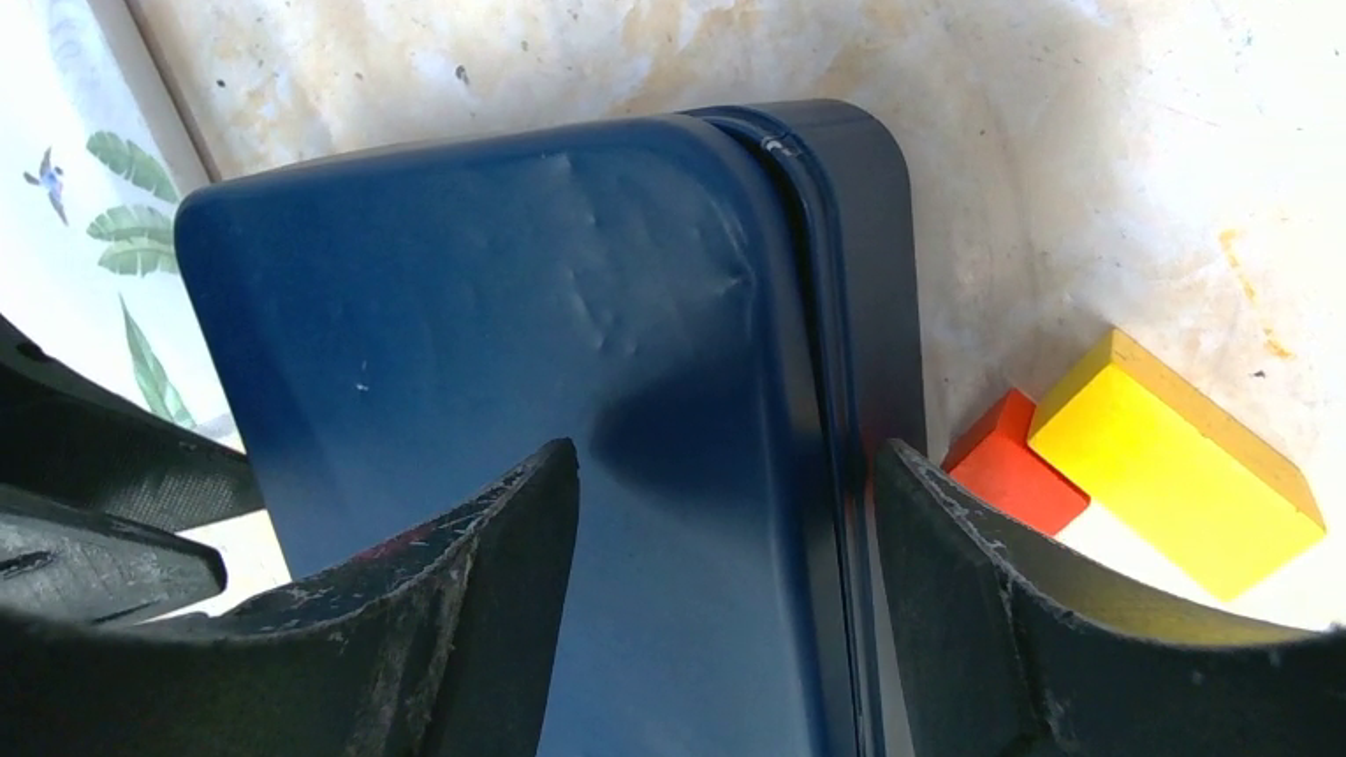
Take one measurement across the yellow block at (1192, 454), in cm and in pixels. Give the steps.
Physical size ~ 3.1 cm
Opposite edges: (1133, 528), (1226, 413)
Size in pixels = sqrt((1226 - 1133)**2 + (528 - 413)**2) = 148 px
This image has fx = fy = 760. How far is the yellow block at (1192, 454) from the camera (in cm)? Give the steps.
Distance = focal length * physical size / size in pixels = 760 * 3.1 / 148 = 15.9 cm
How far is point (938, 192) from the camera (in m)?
0.176
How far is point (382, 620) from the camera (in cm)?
6.6
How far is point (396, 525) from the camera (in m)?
0.199
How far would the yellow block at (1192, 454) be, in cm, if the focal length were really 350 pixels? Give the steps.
Distance = focal length * physical size / size in pixels = 350 * 3.1 / 148 = 7.3 cm
